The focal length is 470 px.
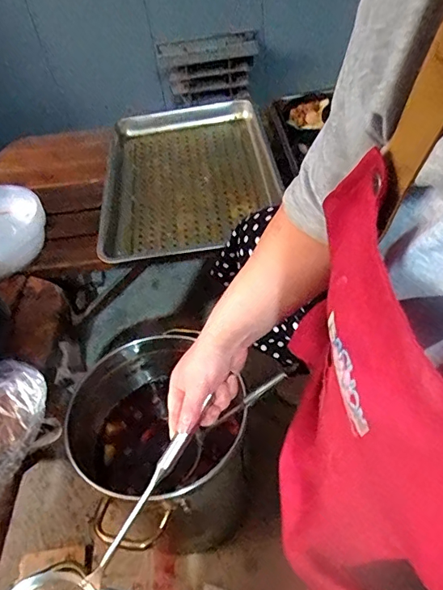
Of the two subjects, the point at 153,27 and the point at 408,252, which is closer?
the point at 408,252

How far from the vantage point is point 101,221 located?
1080 millimetres

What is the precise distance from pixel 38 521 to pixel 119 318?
603mm

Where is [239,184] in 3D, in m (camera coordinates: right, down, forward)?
(0.045, -0.275, 1.181)

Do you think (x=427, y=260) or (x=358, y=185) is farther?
(x=358, y=185)

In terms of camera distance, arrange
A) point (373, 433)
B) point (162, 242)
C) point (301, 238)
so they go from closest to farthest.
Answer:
point (373, 433) < point (301, 238) < point (162, 242)

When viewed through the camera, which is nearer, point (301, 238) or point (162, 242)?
point (301, 238)

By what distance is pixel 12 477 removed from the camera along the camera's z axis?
0.69m

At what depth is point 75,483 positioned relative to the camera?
111.8 centimetres

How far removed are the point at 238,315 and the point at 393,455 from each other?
0.30 metres

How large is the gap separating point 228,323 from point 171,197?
70.7 cm

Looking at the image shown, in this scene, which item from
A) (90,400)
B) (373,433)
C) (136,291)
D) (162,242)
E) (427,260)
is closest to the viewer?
(427,260)

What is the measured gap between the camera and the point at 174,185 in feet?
3.99

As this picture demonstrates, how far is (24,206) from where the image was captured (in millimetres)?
1128

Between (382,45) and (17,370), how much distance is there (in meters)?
0.78

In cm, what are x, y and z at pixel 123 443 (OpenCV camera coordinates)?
(-19.2, 29.0, 92.6)

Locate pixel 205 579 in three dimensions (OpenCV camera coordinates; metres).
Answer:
(-0.032, 0.570, 0.948)

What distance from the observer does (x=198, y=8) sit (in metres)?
1.59

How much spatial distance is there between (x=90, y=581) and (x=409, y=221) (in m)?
0.52

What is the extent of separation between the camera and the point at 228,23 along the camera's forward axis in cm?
165.2

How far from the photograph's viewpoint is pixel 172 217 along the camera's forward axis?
113.3cm

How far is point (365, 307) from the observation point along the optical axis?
0.876ft

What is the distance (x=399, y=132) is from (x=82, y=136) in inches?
52.09
